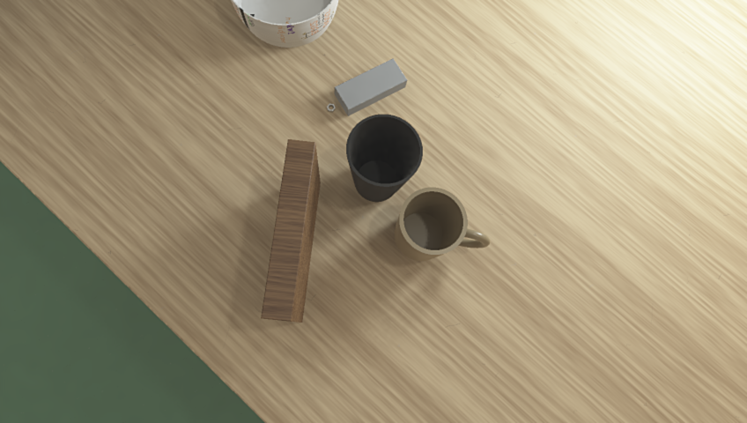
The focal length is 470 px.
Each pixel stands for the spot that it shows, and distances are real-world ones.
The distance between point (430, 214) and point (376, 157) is 9.8 centimetres.
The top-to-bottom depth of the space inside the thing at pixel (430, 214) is 8.0 centimetres.
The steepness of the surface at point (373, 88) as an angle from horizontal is 0 deg.
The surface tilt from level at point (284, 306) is 0 deg.
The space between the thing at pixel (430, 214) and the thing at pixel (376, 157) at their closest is 1.4 centimetres.
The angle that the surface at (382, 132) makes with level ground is 83 deg.
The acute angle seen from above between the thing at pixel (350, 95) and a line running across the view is 31 deg.
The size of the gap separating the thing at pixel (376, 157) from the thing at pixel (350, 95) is 6.3 centimetres.
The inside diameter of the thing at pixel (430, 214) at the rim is 6.5 centimetres.
